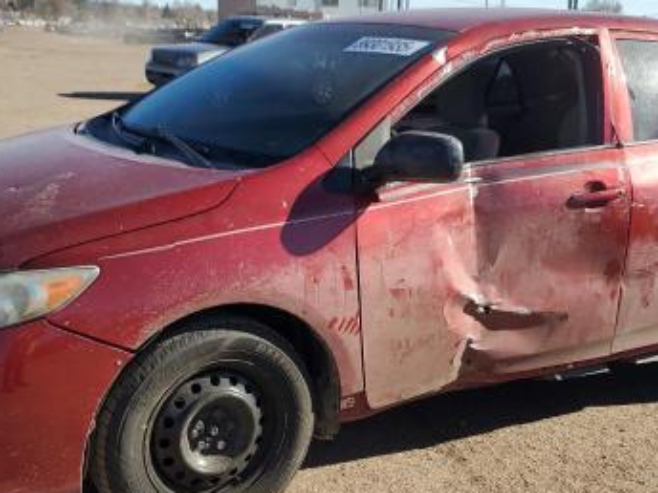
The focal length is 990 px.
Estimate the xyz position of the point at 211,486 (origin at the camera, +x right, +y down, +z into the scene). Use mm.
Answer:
(-398, 811, 3308)

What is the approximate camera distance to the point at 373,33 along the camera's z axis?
13.7 feet

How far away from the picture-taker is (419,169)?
334 centimetres

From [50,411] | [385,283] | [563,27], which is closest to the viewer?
[50,411]

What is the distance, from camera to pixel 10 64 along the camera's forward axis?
35.1 m

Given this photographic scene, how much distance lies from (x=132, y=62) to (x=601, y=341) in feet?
130

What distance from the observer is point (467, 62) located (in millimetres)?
3859

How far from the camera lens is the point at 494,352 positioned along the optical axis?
381cm

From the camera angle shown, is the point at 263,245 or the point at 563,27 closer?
the point at 263,245

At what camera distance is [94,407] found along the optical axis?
9.75 ft

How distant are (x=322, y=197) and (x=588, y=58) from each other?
4.95 feet

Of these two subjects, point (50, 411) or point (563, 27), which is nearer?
point (50, 411)

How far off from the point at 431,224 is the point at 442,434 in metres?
1.13

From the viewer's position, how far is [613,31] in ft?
14.1

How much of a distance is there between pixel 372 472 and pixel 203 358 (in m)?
1.06

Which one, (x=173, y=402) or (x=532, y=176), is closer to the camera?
(x=173, y=402)

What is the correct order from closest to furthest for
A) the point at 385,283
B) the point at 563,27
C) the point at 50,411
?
the point at 50,411
the point at 385,283
the point at 563,27

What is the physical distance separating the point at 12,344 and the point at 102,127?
68.7 inches

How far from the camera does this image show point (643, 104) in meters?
4.27

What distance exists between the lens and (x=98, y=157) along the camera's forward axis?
3.69 m

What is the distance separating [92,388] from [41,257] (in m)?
0.42

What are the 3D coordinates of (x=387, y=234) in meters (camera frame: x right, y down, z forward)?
(0.20, -0.04, 3.45)

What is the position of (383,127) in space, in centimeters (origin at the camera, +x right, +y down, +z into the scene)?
(19, -42, 356)
